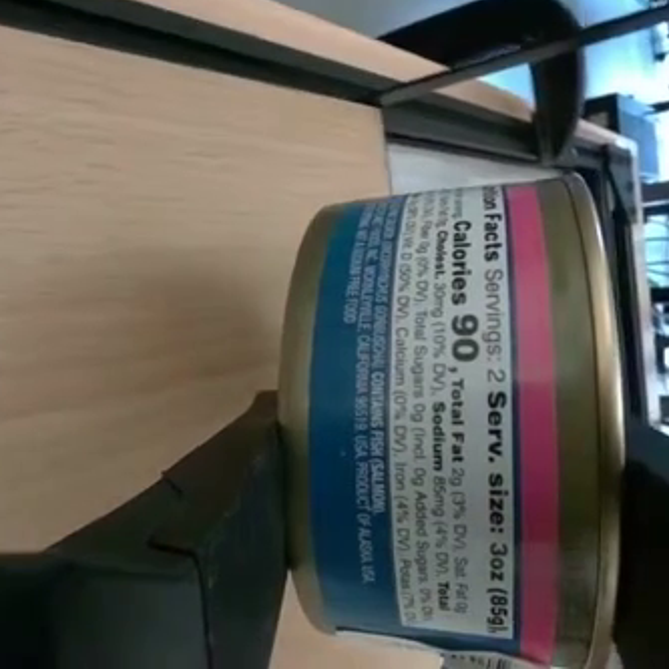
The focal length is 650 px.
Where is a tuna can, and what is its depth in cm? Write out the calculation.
Location: (451, 378)
Endpoints: (282, 421), (621, 421)
Apparent size = 621 - 282 = 339 px
Physical size ~ 4.3 cm
Depth = focal length * physical size / apparent size = 650 * 4.3 / 339 = 8.2 cm
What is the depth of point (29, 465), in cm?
10.8
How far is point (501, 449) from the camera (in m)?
0.080
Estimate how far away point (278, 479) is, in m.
0.084
